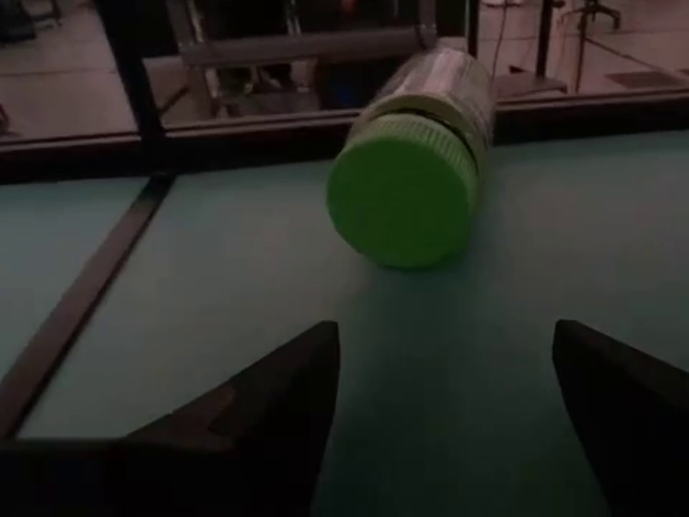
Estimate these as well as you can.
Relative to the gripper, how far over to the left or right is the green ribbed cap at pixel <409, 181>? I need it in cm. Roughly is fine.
1cm to the left
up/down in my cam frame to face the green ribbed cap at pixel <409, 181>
Up
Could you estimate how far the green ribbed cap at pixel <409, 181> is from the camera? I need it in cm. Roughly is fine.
13cm
